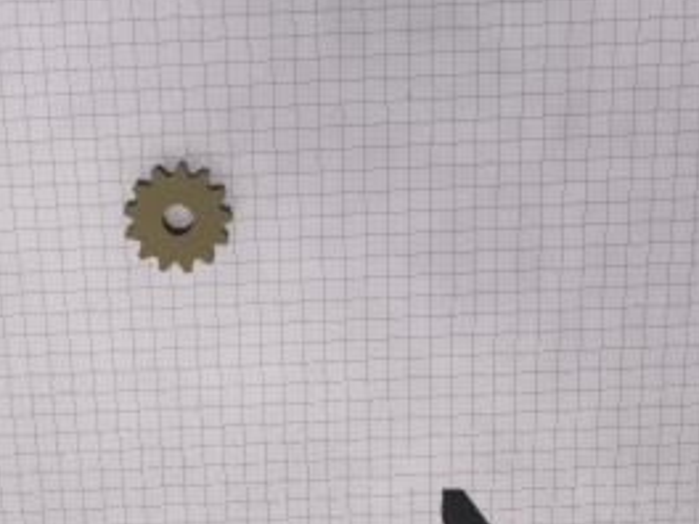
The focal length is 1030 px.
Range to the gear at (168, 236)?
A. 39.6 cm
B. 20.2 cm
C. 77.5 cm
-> A.
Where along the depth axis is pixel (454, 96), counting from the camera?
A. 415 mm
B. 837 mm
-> A.
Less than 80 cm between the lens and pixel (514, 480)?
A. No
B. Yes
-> B.
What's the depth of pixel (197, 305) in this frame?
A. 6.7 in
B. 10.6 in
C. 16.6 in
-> C.
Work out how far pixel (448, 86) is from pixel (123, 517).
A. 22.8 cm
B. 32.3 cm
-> A.
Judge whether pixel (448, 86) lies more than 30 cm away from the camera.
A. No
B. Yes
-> B.
